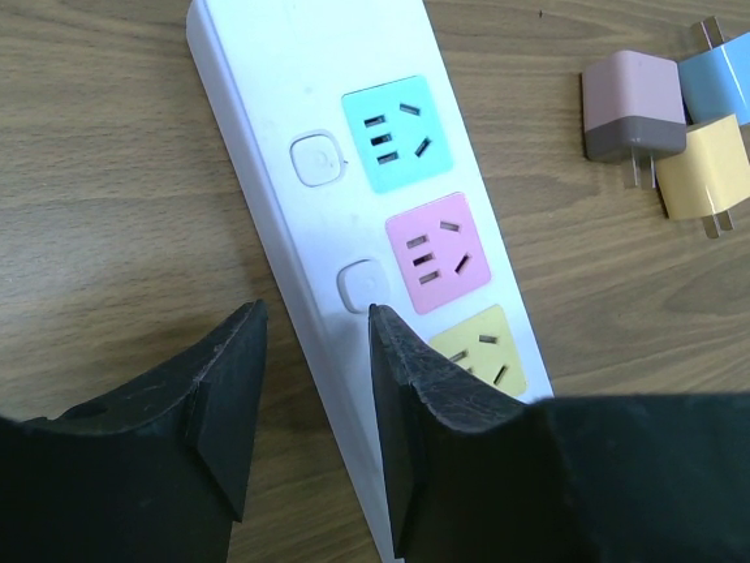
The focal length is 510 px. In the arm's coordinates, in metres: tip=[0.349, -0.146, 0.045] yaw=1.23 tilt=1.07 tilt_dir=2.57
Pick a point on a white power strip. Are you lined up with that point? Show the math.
White power strip: at (320, 64)
Where the gripper would land if lowered straight down: (310, 313)
Offset right in the image ≈ 0.001 m
Offset up in the image ≈ 0.077 m
Image right, in the arm's axes = (cos(yaw), sin(yaw)) = (cos(1.23), sin(1.23)) = (0.334, 0.942)
Image up, in the arm's axes = (-sin(yaw), cos(yaw)) = (-0.942, 0.334)
Move = offset right × image right + offset up × image up = 0.001 × (0.334, 0.942) + 0.077 × (-0.942, 0.334) = (-0.072, 0.027) m
Target = tip + move = (0.349, -0.146) + (-0.072, 0.027) = (0.277, -0.119) m
Length of the move = √((-0.072)² + 0.027²) = 0.077 m
Lined up (within 0.02 m)? 0.077 ≥ 0.02, so no
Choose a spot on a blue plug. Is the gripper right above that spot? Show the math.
Blue plug: at (714, 74)
Where the gripper would land if lowered straight down: (310, 313)
Offset right in the image ≈ 0.218 m
Offset up in the image ≈ 0.120 m
Image right, in the arm's axes = (cos(yaw), sin(yaw)) = (cos(1.23), sin(1.23)) = (0.334, 0.942)
Image up, in the arm's axes = (-sin(yaw), cos(yaw)) = (-0.942, 0.334)
Move = offset right × image right + offset up × image up = 0.218 × (0.334, 0.942) + 0.120 × (-0.942, 0.334) = (-0.040, 0.245) m
Target = tip + move = (0.349, -0.146) + (-0.040, 0.245) = (0.309, 0.099) m
Length of the move = √((-0.040)² + 0.245²) = 0.248 m
Lined up (within 0.02 m)? 0.248 ≥ 0.02, so no
